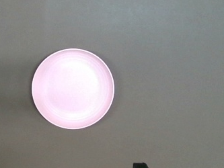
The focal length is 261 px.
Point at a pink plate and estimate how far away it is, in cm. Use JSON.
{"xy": [72, 89], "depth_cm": 63.8}
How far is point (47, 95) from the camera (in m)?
0.638
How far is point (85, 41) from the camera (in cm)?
62.6
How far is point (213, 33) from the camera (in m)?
0.618
